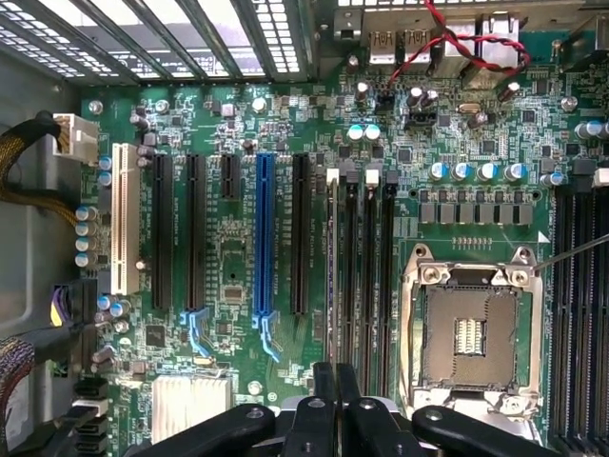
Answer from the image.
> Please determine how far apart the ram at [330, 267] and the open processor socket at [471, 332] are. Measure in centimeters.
8.7
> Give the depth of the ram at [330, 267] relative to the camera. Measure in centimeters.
21.1
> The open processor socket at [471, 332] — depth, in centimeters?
20.9
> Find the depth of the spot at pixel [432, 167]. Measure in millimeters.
203
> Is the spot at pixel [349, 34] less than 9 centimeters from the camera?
No.
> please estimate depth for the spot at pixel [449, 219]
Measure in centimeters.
20.5
